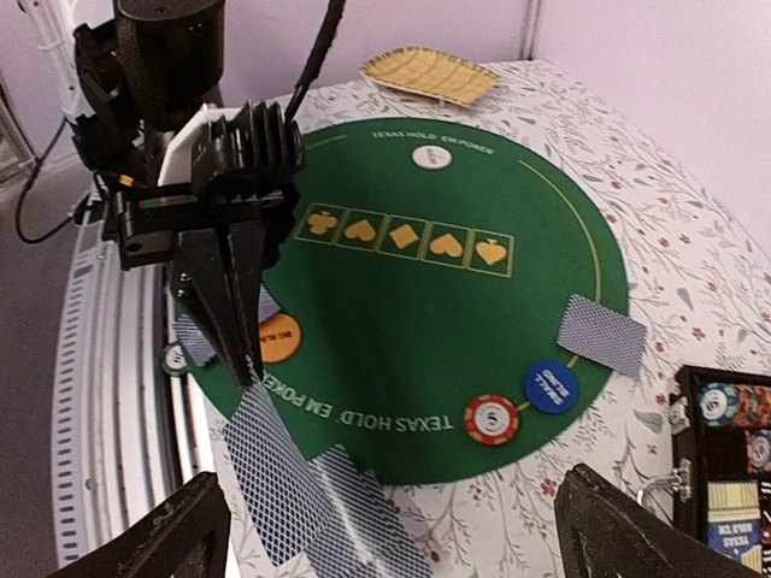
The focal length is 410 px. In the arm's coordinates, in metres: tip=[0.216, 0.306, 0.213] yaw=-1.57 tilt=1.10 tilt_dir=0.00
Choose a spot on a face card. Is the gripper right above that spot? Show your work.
Face card: pixel (598, 334)
Spot straight below the gripper: (398, 534)
Offset right in the picture ≈ 0.189 m
Offset up in the picture ≈ 0.155 m
Picture right, in the arm's axes = (cos(yaw), sin(yaw)) = (cos(-1.57), sin(-1.57)) = (0.001, -1.000)
Picture up, in the arm's axes = (-sin(yaw), cos(yaw)) = (1.000, 0.001)
Move = offset right · picture right + offset up · picture up = 0.189 · (0.001, -1.000) + 0.155 · (1.000, 0.001) = (0.155, -0.189) m
Target = tip + move = (0.216, 0.306) + (0.155, -0.189) = (0.371, 0.117) m
Length of the move = √(0.155² + (-0.189)²) = 0.244 m
Lined up (within 0.02 m)? 0.244 ≥ 0.02, so no
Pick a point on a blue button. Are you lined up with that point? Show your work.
Blue button: pixel (549, 382)
Spot straight below the gripper: (398, 534)
Offset right in the picture ≈ 0.129 m
Offset up in the picture ≈ 0.113 m
Picture right, in the arm's axes = (cos(yaw), sin(yaw)) = (cos(-1.57), sin(-1.57)) = (0.001, -1.000)
Picture up, in the arm's axes = (-sin(yaw), cos(yaw)) = (1.000, 0.001)
Move = offset right · picture right + offset up · picture up = 0.129 · (0.001, -1.000) + 0.113 · (1.000, 0.001) = (0.113, -0.129) m
Target = tip + move = (0.216, 0.306) + (0.113, -0.129) = (0.329, 0.177) m
Length of the move = √(0.113² + (-0.129)²) = 0.171 m
Lined up (within 0.02 m)? 0.171 ≥ 0.02, so no
